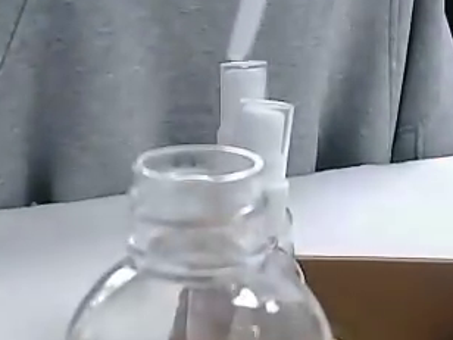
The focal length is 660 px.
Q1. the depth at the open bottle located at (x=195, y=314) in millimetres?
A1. roughly 91 mm

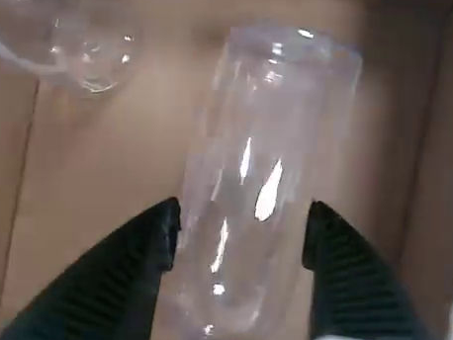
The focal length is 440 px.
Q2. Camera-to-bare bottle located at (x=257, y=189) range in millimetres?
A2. roughly 162 mm

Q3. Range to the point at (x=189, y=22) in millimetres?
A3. roughly 179 mm

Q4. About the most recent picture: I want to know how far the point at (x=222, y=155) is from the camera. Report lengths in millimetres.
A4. roughly 167 mm

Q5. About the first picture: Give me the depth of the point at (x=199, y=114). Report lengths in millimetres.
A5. roughly 475 mm

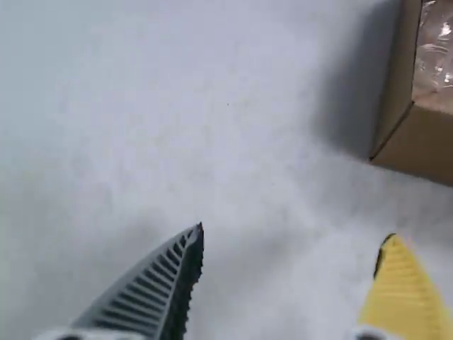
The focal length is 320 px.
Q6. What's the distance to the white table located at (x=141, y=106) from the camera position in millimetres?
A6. roughly 208 mm

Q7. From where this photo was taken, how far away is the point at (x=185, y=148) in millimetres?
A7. roughly 194 mm

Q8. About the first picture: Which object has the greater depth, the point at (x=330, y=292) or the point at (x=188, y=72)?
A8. the point at (x=188, y=72)

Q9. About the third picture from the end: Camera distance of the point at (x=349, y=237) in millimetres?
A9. roughly 440 mm

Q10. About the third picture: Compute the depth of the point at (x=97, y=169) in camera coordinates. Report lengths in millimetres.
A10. roughly 189 mm

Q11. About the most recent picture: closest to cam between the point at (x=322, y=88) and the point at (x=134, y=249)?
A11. the point at (x=134, y=249)

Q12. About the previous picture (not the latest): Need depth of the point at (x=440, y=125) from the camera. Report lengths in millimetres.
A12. roughly 142 mm

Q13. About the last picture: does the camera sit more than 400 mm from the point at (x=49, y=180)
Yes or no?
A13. no

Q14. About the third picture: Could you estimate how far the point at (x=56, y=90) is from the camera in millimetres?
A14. roughly 216 mm

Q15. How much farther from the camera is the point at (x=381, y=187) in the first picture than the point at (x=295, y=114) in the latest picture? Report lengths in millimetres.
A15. 311 mm

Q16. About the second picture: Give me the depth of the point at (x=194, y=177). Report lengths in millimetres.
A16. roughly 171 mm

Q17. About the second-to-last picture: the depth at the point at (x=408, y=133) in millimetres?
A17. roughly 157 mm

